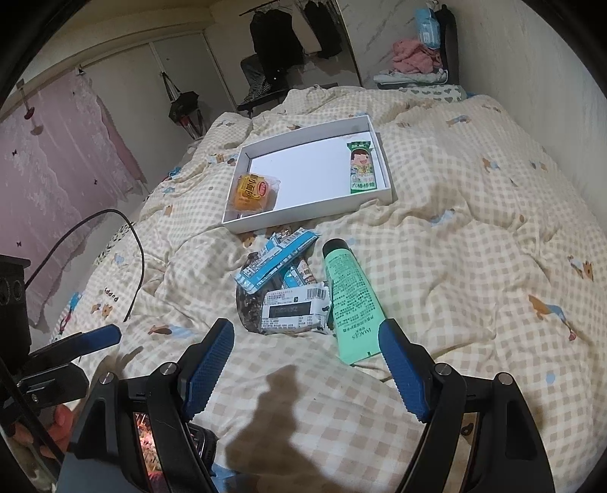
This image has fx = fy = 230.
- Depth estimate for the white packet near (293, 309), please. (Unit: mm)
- 234 mm
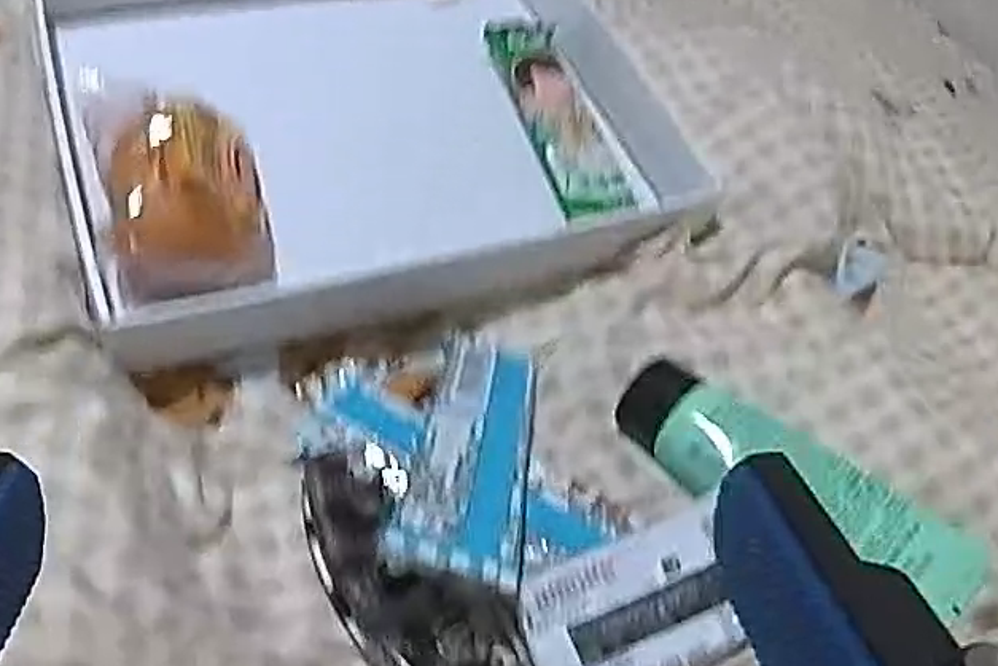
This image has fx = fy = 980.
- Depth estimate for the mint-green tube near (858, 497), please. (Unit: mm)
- 295 mm
